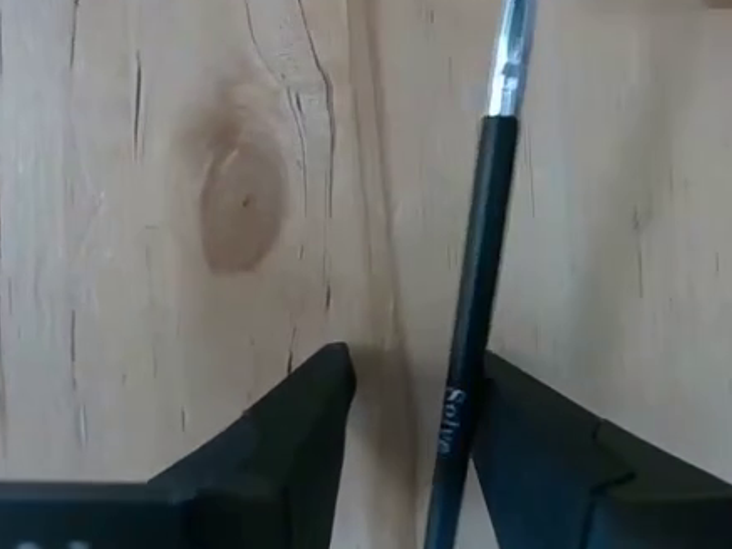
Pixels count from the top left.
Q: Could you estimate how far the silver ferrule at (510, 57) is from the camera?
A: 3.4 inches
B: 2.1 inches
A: A
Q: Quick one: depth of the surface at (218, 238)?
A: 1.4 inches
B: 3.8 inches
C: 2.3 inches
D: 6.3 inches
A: B
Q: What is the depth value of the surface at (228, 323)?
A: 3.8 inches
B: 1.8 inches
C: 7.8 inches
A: A
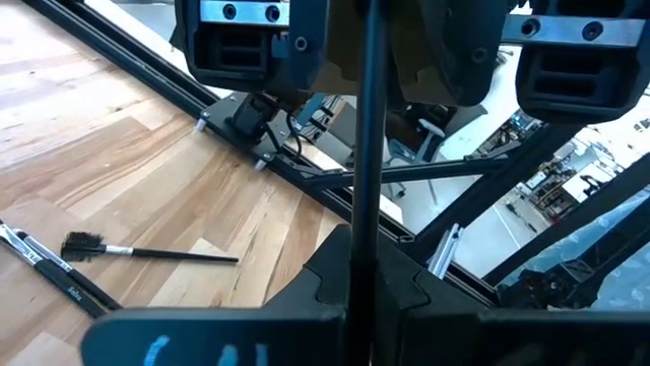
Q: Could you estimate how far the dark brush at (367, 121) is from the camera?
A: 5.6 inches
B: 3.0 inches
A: B
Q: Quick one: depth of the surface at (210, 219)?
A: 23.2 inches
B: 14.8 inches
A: B
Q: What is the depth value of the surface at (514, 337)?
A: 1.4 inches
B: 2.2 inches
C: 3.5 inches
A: A
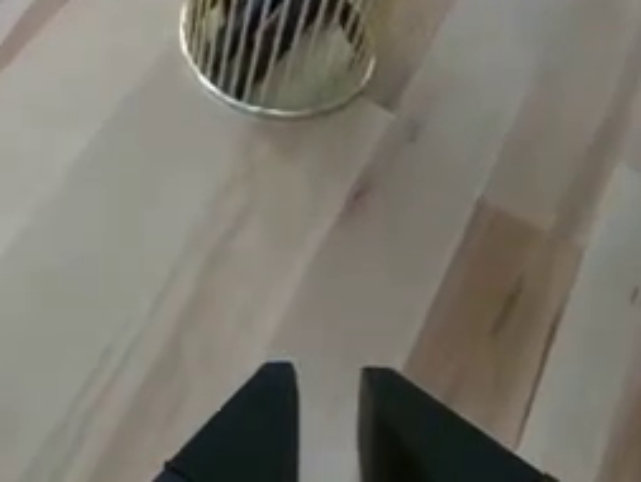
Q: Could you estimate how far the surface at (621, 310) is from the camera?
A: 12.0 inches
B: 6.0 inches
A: A
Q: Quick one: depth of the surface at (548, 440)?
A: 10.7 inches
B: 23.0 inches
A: A
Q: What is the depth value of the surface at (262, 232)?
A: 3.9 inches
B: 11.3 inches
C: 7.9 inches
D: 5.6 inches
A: B
